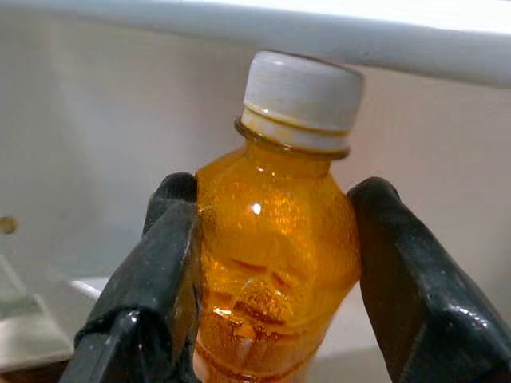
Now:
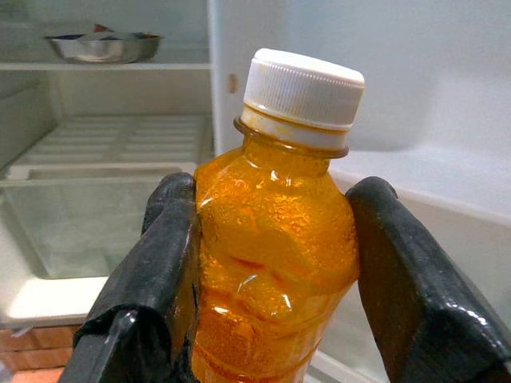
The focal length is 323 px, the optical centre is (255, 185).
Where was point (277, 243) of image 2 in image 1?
moved
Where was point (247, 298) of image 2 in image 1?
moved
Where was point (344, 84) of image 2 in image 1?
moved
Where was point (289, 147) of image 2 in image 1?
moved
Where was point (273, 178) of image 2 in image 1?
moved
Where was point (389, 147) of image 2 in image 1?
hidden
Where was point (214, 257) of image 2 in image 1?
moved
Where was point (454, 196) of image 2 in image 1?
hidden
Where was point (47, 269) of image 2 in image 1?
out of view
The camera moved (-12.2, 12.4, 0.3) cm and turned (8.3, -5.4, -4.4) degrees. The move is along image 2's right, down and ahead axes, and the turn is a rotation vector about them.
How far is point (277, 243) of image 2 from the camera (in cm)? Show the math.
Same point in image 1: it moved, so can't triangulate
Depth ≈ 7.6 cm
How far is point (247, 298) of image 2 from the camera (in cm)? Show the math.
Same point in image 1: it moved, so can't triangulate
Depth ≈ 7.8 cm
